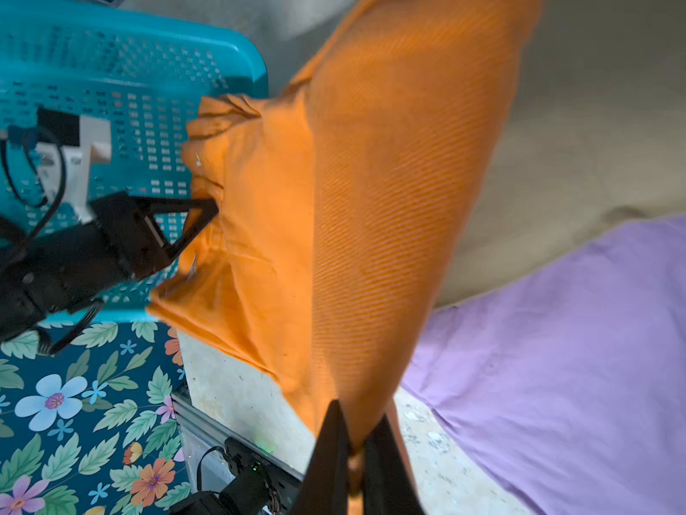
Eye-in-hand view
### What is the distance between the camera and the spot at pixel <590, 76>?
6.4 inches

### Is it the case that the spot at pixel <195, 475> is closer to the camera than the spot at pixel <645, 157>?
No

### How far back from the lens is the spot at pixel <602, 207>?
6.4 inches

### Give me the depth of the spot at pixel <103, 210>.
8.6 inches

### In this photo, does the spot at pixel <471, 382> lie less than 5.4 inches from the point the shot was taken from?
No

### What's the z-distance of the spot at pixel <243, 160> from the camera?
10.1 inches

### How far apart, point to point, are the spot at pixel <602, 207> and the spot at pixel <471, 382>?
6.4 inches

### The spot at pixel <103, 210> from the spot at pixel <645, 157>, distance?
13.8 inches

